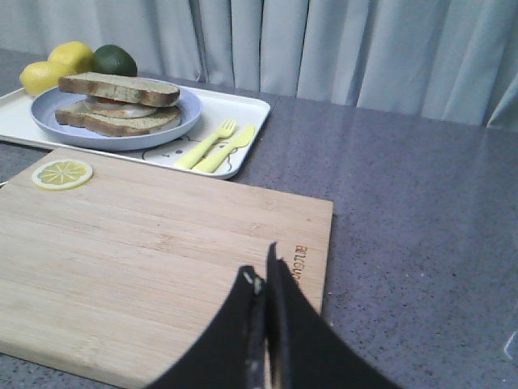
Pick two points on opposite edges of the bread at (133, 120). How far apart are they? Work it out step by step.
True span ≈ 16.2 cm
Endpoints: (55, 116), (179, 123)
Span in the image = √((179 - 55)² + (123 - 116)²) = 124 px
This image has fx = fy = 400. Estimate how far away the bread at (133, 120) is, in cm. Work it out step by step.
Depth = focal length · true span / span in the image = 400 · 16.2 / 124 = 52.3 cm
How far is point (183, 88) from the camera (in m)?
0.626
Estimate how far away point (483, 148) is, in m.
0.631
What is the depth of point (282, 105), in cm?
70.9
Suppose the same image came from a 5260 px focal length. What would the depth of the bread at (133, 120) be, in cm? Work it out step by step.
Depth = focal length · true span / span in the image = 5260 · 16.2 / 124 = 687.2 cm
